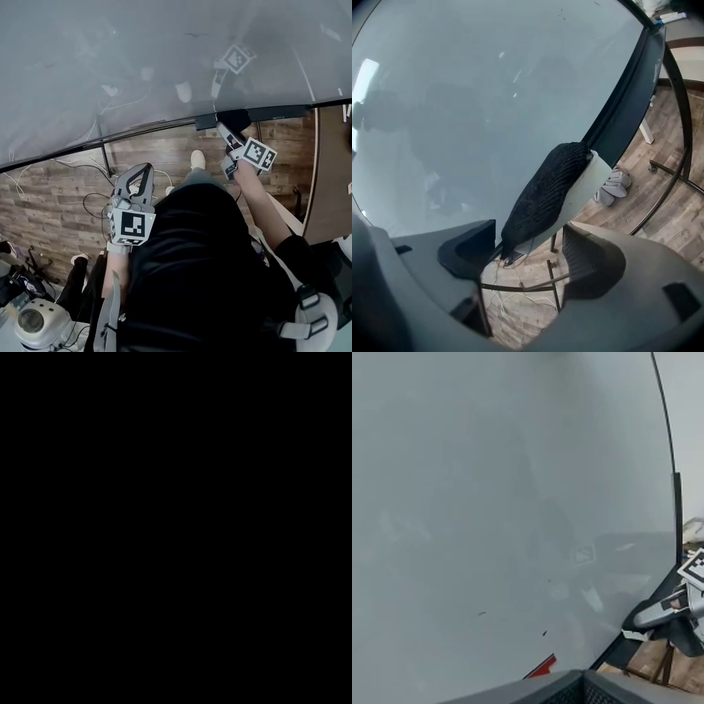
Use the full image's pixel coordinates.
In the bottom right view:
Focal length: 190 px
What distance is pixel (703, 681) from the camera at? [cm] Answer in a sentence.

Pixel (703, 681) appears at a camera distance of 54.8cm.

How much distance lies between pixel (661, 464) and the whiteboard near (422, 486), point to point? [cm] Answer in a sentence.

The direct distance between pixel (661, 464) and the whiteboard near (422, 486) works out to 53.3cm.

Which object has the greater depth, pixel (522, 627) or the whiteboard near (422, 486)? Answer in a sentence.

Out of pixel (522, 627) and the whiteboard near (422, 486), the one further from the camera is pixel (522, 627).

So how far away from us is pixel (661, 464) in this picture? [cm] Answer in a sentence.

Pixel (661, 464) sits 43.6cm from the camera.

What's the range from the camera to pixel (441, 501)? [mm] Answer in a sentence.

The camera sees pixel (441, 501) at a depth of 157mm.

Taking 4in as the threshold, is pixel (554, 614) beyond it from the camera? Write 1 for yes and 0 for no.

1

